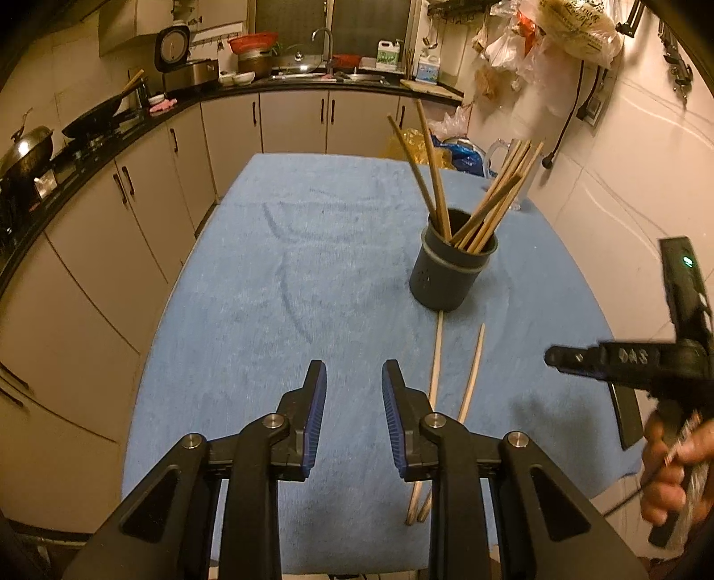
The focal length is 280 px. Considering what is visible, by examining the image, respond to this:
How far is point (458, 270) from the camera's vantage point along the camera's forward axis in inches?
10.38

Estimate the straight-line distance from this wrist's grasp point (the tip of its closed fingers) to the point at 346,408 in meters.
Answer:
0.13

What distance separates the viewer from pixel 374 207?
447mm

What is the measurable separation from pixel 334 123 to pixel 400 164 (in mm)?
940

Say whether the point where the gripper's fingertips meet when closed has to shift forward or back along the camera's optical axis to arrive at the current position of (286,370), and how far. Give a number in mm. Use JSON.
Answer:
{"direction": "forward", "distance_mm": 126}

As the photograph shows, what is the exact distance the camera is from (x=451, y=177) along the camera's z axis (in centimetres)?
57.0

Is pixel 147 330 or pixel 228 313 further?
pixel 147 330

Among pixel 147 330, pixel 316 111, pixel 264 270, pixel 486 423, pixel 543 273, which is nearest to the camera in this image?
pixel 486 423

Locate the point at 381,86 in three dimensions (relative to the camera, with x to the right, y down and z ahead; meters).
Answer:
(0.138, -1.073, 1.088)

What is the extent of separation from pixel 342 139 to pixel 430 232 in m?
1.34

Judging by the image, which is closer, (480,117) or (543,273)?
(543,273)

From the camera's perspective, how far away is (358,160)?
0.56 m

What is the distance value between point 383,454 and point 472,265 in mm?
201

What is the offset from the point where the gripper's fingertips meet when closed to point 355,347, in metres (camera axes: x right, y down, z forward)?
(0.001, 0.017, 0.150)

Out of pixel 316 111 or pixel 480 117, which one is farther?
pixel 316 111

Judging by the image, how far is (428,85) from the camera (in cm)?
122.9

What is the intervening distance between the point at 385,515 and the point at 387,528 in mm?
12

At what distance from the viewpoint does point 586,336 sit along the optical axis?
0.32 m

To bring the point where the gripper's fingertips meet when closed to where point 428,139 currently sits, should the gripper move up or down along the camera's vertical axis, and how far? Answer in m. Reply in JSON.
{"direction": "up", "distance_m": 0.187}

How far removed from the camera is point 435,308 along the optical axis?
1.049 feet

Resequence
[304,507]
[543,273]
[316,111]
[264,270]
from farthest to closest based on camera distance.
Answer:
[316,111]
[543,273]
[264,270]
[304,507]

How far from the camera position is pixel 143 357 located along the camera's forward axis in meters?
0.88

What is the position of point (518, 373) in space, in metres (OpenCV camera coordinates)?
(0.196, 0.091, 0.277)

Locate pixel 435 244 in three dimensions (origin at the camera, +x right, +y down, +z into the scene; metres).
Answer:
(0.082, -0.053, 0.265)

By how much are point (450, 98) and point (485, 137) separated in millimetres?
361

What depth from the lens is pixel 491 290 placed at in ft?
1.17

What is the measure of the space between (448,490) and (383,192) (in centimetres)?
49.6
